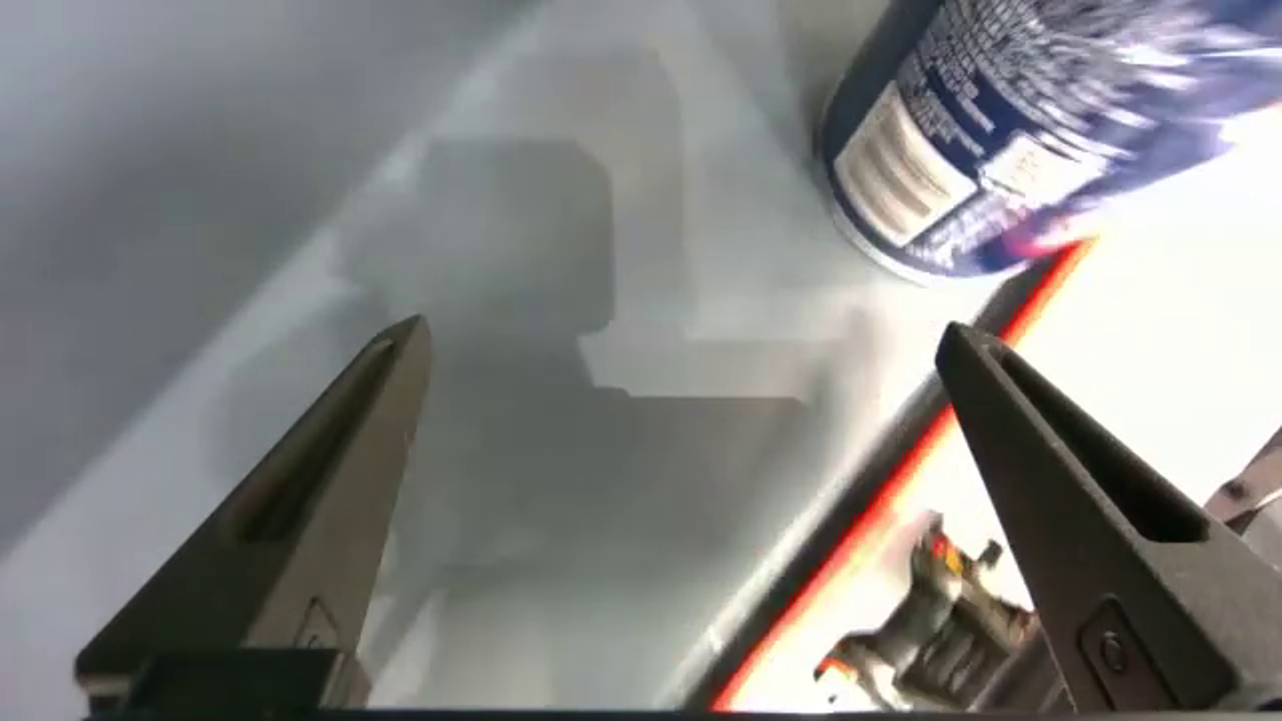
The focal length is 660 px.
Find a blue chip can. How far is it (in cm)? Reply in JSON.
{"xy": [1020, 131], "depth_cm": 10.0}
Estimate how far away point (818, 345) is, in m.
0.165
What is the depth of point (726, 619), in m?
0.156
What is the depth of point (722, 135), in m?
0.172
